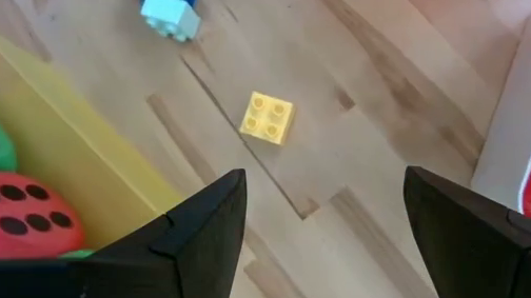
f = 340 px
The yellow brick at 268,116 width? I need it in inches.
Around 1.3 inches.
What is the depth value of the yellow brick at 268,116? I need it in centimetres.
Around 25.2 centimetres.
